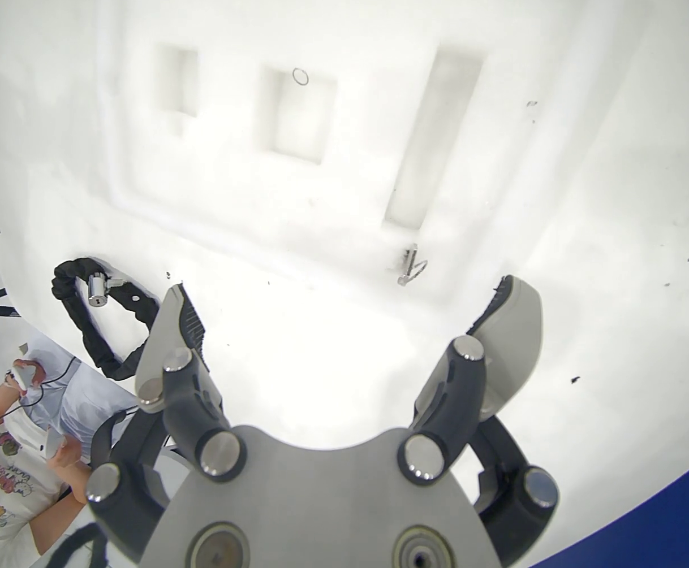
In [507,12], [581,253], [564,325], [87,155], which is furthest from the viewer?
[87,155]

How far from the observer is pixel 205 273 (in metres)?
0.279

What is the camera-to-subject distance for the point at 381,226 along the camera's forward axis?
0.555ft

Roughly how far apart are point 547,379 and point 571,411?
3.8 cm

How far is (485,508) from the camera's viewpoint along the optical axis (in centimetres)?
7.2

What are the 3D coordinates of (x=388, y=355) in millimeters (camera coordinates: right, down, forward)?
(39, 65, 250)

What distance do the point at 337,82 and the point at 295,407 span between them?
321mm

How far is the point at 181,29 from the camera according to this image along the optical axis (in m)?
0.150

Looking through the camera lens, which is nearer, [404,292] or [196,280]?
[404,292]

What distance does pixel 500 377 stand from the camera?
3.11 inches

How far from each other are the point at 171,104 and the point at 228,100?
5.0cm

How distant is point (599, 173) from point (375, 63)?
0.143 m

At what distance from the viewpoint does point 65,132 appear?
0.839ft

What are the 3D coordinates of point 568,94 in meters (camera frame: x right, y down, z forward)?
(0.102, -0.086, 0.113)

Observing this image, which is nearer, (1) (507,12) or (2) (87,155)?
(1) (507,12)

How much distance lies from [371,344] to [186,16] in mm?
275

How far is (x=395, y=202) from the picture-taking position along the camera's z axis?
0.161 m

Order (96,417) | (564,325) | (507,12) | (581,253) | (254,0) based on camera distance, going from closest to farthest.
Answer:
(507,12), (254,0), (581,253), (564,325), (96,417)

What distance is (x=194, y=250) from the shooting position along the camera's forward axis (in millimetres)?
271

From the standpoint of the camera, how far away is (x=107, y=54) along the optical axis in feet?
0.539

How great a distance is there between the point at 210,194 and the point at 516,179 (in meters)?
0.198

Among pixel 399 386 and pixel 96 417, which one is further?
pixel 96 417

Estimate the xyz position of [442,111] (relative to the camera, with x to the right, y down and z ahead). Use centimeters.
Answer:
(5.0, -8.9, 13.4)
